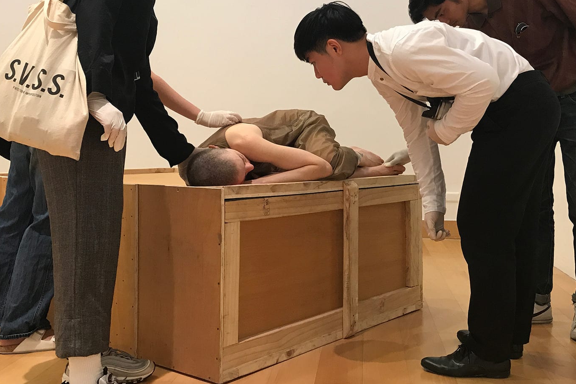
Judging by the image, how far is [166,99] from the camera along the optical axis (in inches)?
71.7

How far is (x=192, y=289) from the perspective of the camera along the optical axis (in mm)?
1479

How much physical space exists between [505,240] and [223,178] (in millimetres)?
792

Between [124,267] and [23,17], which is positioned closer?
[124,267]

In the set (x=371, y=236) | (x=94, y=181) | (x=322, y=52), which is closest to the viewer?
(x=94, y=181)

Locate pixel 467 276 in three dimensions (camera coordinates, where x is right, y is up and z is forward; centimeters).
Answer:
(93, -44, 277)

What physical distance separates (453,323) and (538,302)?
317 mm

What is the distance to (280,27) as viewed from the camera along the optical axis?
390 centimetres

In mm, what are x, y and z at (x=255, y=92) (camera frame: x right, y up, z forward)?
(-233, 720, 3927)

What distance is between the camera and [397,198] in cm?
206

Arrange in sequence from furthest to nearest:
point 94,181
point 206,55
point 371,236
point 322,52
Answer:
point 206,55 > point 371,236 > point 322,52 > point 94,181

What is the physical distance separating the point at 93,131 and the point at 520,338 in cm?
125

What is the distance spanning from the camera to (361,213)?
1.92 metres

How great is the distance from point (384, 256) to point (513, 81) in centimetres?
89

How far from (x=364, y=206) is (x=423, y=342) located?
49 cm

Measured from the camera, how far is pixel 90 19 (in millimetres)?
1149

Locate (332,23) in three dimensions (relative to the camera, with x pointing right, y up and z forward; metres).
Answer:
(0.12, 0.46, 1.45)

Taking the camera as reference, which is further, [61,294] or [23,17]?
[23,17]

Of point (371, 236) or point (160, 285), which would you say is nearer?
point (160, 285)

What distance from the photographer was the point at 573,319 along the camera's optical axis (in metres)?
1.78

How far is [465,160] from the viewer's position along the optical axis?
373 cm

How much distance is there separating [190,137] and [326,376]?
9.09 ft

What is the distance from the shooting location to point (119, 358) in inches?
58.7
